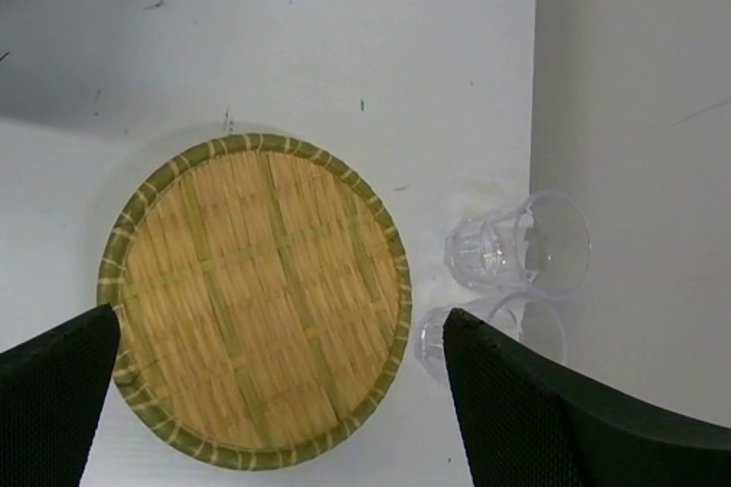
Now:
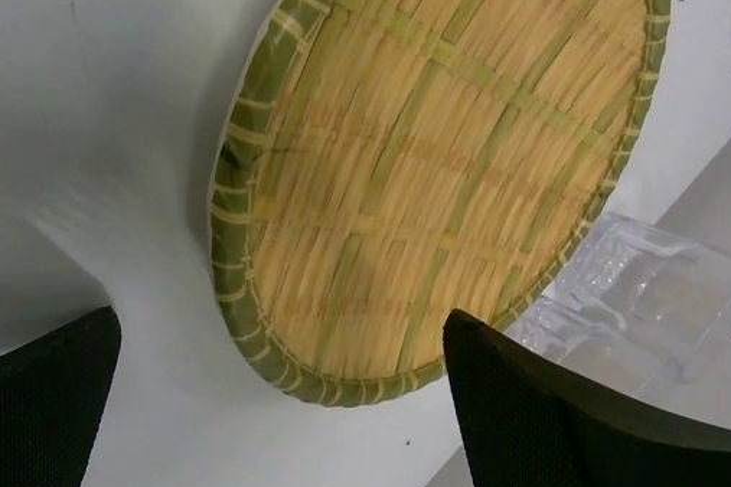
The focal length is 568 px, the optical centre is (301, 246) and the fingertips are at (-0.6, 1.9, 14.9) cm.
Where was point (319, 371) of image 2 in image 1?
[273, 447]
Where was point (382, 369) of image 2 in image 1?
[326, 424]
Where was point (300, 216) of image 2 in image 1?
[191, 382]
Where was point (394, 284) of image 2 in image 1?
[294, 375]
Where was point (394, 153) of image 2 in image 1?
[227, 318]
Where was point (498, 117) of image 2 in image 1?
[278, 258]
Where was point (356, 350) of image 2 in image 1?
[294, 423]
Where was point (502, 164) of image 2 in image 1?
[308, 273]
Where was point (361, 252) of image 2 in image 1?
[252, 374]
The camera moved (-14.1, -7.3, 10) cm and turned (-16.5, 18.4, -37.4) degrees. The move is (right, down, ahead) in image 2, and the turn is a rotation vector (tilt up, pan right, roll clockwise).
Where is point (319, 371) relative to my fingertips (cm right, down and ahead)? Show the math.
In image 1: (273, 447)
Lens distortion: small
Corrected for the turn = (273, 447) rotated by (16.5, -18.4, 37.4) degrees = (25, 176)
Parallax in x = 25 − 319 = -294 px
Pixels from centre = 25 − 301 = -276 px
Depth = (focal length × move right − pixels from centre × move ahead) / parallax = (568 × (-14.1) − (-276) × 10) / (-294) = (-8008.8 − (-2760)) / (-294) = -5248.8 / (-294) = 17.9 cm
Right of the camera = (x − centre x) × depth / focal length = (319 − 301) × 17.9 / 568 = 0.6 cm
Down from the camera = (y − centre y) × depth / focal length = (371 − 246) × 17.9 / 568 = 3.9 cm
Offset = (right, down, depth) − fingertips = (0.6, 3.9, 17.9) − (-0.6, 1.9, 14.9) = (1.2, 2.0, 3.0) cm
Between the fingers? no
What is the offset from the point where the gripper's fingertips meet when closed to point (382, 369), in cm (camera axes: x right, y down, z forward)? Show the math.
In image 1: (326, 424)
Lens distortion: small
Corrected for the turn = (326, 424) rotated by (16.5, -18.4, 37.4) degrees = (89, 189)
Parallax in x = 89 − 382 = -293 px
Pixels from centre = 89 − 301 = -212 px
Depth = (focal length × move right − pixels from centre × move ahead) / parallax = (568 × (-14.1) − (-212) × 10) / (-293) = (-8008.8 − (-2120)) / (-293) = -5888.8 / (-293) = 20.1 cm
Right of the camera = (x − centre x) × depth / focal length = (382 − 301) × 20.1 / 568 = 2.9 cm
Down from the camera = (y − centre y) × depth / focal length = (369 − 246) × 20.1 / 568 = 4.4 cm
Offset = (right, down, depth) − fingertips = (2.9, 4.4, 20.1) − (-0.6, 1.9, 14.9) = (3.5, 2.5, 5.2) cm
Between the fingers? no
